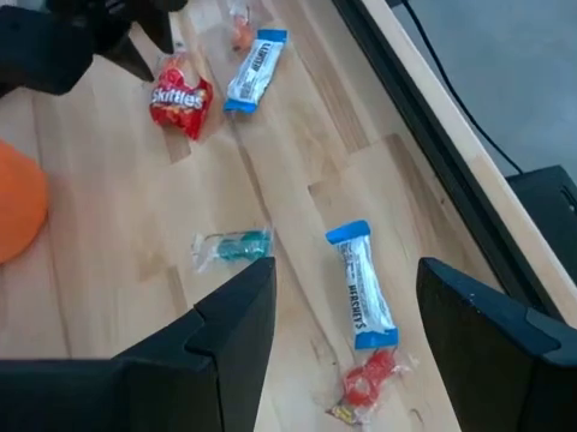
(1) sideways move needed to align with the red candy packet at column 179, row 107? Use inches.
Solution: left: 5.5 in
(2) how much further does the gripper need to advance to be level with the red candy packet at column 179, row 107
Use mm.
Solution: 273 mm
